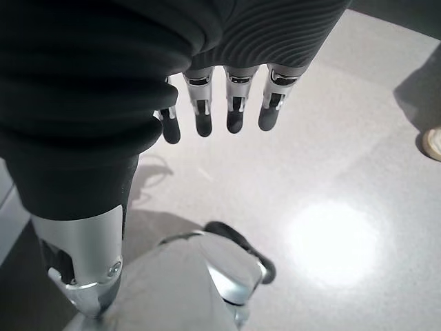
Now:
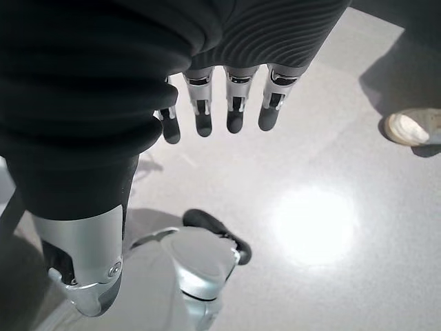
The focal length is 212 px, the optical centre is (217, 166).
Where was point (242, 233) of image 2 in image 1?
[265, 249]
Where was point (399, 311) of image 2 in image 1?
out of view
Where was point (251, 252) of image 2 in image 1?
[275, 270]
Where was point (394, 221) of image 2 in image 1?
[434, 245]
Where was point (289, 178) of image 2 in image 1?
[316, 193]
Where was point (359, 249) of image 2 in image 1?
[394, 275]
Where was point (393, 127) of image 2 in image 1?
[432, 144]
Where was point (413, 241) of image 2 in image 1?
out of view
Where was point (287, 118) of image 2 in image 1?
[315, 131]
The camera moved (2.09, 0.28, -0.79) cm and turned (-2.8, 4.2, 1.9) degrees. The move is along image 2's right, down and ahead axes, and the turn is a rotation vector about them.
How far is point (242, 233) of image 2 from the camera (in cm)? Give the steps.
Same point in image 1: (265, 249)
Lens distortion: small
Corrected for the turn = (265, 249) rotated by (2.8, -4.2, -1.9) degrees = (251, 235)
Parallax in x = 251 - 242 = 9 px, too small to triangulate
Depth by eye ≈ 53.7 cm
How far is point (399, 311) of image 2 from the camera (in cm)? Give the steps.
Same point in image 1: out of view, so can't triangulate
Depth by eye ≈ 48.8 cm
